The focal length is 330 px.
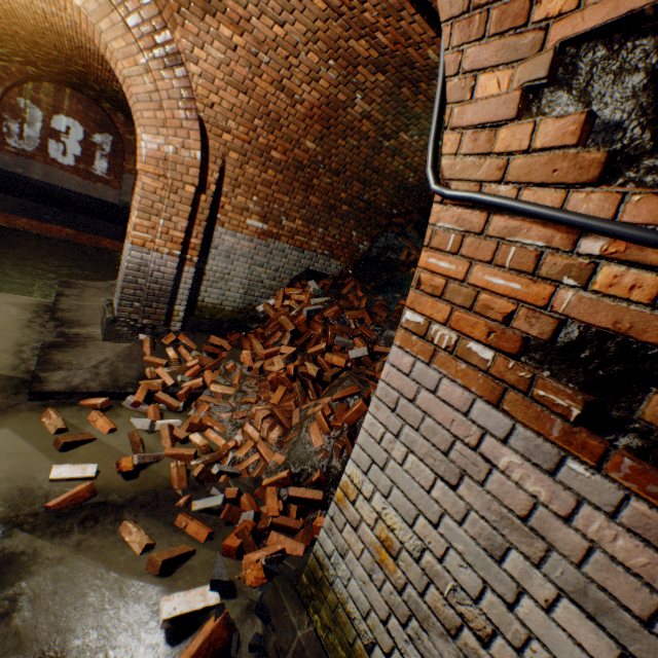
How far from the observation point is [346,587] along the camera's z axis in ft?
5.35

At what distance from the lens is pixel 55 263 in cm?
1426

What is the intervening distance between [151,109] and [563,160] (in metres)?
4.87

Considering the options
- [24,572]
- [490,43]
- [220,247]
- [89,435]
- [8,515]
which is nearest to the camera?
[490,43]

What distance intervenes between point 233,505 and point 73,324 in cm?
423

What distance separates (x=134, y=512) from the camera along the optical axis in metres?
2.63

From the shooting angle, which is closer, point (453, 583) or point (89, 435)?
point (453, 583)

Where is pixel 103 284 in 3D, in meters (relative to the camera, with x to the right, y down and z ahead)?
(-4.85, -0.96, 7.07)

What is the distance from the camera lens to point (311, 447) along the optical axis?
3330 millimetres

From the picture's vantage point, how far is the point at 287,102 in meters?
4.50

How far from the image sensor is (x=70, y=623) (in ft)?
6.13

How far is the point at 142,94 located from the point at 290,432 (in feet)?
14.7

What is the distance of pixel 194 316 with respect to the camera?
5.64 m

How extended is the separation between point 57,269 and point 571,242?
18.5 meters

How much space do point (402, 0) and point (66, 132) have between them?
17828 mm

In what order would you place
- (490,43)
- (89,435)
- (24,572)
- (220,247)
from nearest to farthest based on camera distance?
(490,43) → (24,572) → (89,435) → (220,247)

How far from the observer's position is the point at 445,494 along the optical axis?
128 cm

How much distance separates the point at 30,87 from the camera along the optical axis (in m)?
13.4

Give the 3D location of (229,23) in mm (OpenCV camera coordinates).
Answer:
(-1086, -3348, 3602)

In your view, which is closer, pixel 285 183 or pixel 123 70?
pixel 123 70

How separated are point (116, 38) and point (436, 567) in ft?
18.6

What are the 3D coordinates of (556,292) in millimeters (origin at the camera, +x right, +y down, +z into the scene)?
(718, -115, 1037)

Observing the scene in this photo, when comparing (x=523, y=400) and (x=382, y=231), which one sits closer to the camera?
(x=523, y=400)
